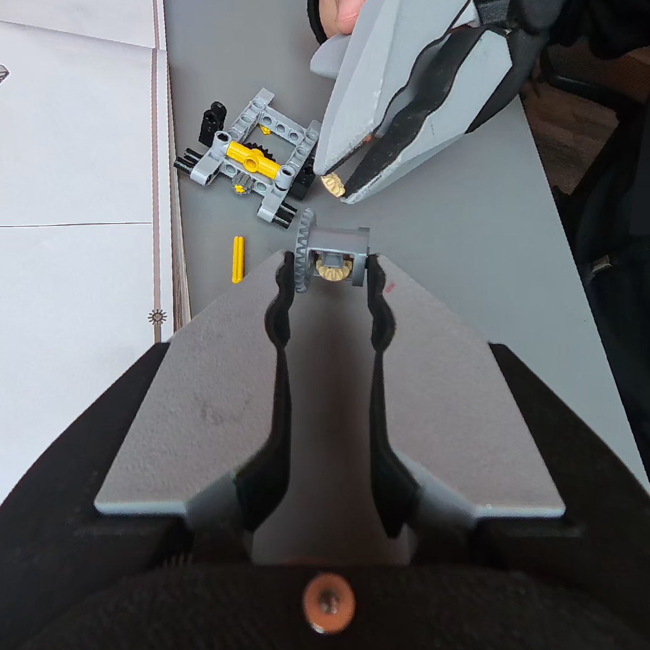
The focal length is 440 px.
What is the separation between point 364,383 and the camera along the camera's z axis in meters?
0.187

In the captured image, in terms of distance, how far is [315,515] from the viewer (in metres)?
0.159

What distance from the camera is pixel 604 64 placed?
1.435 ft

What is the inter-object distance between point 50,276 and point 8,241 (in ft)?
0.068

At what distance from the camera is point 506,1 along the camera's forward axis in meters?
0.173

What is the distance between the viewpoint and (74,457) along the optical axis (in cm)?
7.3

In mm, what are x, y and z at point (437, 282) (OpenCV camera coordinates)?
(59, -23, 225)

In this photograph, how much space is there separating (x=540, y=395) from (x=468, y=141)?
0.258m

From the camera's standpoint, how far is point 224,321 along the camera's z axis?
0.330ft

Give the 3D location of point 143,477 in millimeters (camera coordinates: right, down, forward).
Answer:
(-28, 23, 69)

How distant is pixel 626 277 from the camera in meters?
0.298

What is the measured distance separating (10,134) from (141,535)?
0.190 m

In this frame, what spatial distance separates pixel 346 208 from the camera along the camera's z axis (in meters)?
0.228

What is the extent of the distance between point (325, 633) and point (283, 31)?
13.07 inches

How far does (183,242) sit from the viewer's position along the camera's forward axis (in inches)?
7.52

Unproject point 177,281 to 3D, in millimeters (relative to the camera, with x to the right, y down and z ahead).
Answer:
(-61, -19, 182)
